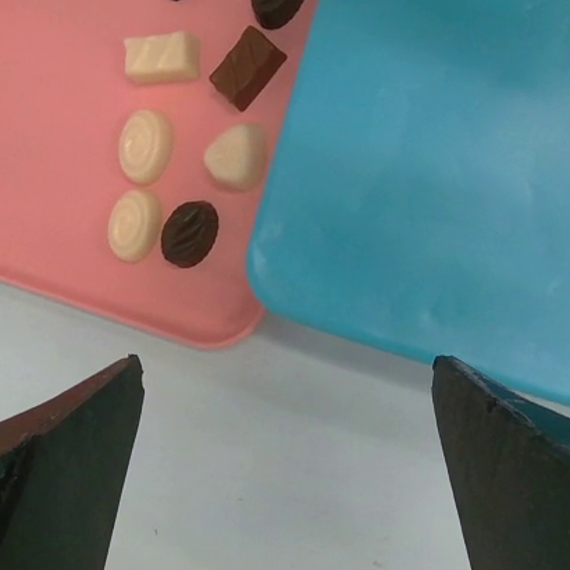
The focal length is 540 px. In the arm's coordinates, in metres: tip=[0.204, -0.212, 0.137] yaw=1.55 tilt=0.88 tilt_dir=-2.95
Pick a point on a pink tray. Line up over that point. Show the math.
Pink tray: pixel (22, 180)
Where the gripper would land: (349, 333)
Gap right in the image ≈ -0.186 m
Gap up in the image ≈ 0.085 m
Image right, in the arm's axes = (cos(yaw), sin(yaw)) = (cos(1.55), sin(1.55)) = (0.021, 1.000)
Image up, in the arm's axes = (-sin(yaw), cos(yaw)) = (-1.000, 0.021)
Move = gap right × image right + gap up × image up = -0.186 × (0.021, 1.000) + 0.085 × (-1.000, 0.021) = (-0.089, -0.184) m
Goal = tip + move = (0.204, -0.212) + (-0.089, -0.184) = (0.115, -0.396) m
Distance to move = √((-0.089)² + (-0.184)²) = 0.204 m
Lined up before the move (within 0.02 m)? 0.204 ≥ 0.02, so no
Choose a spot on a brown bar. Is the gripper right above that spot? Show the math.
Brown bar: pixel (253, 61)
Where the gripper would land: (349, 333)
Gap right in the image ≈ -0.043 m
Gap up in the image ≈ 0.131 m
Image right, in the arm's axes = (cos(yaw), sin(yaw)) = (cos(1.55), sin(1.55)) = (0.021, 1.000)
Image up, in the arm's axes = (-sin(yaw), cos(yaw)) = (-1.000, 0.021)
Move = gap right × image right + gap up × image up = -0.043 × (0.021, 1.000) + 0.131 × (-1.000, 0.021) = (-0.132, -0.040) m
Goal = tip + move = (0.204, -0.212) + (-0.132, -0.040) = (0.072, -0.252) m
Distance to move = √((-0.132)² + (-0.040)²) = 0.138 m
Lined up (within 0.02 m)? 0.138 ≥ 0.02, so no
